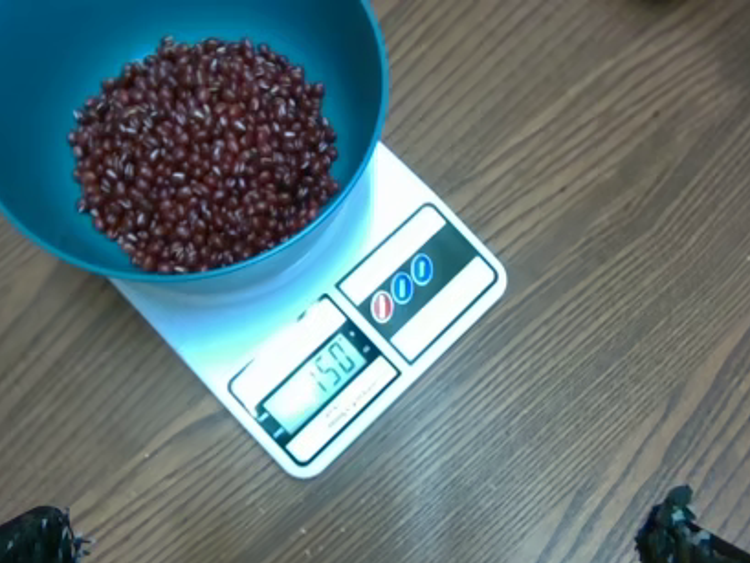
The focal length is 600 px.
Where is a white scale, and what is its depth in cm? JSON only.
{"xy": [308, 347], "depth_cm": 29.6}
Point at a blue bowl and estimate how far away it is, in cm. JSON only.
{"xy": [52, 44], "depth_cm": 26.6}
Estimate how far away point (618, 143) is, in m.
0.347
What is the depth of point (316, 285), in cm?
30.1
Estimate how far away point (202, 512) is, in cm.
29.7
